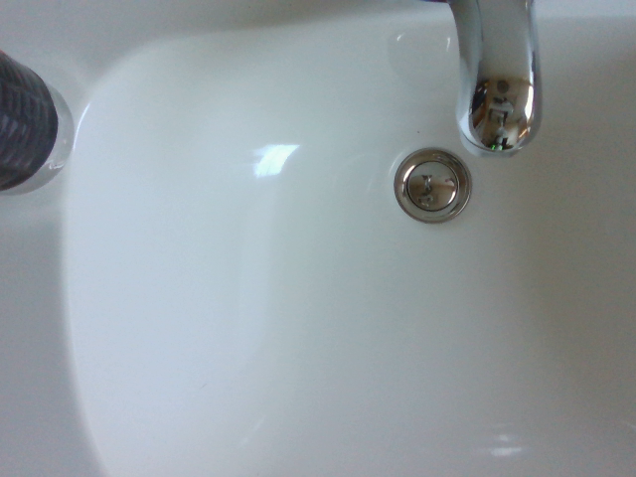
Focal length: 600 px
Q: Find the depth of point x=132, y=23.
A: 29.5 cm
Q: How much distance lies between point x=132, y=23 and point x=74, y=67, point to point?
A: 3.5 cm
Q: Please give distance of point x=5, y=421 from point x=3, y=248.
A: 8.4 cm
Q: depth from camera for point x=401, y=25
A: 29.6 cm
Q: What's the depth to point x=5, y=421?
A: 29.5 cm
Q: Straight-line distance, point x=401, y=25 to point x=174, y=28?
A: 11.2 cm
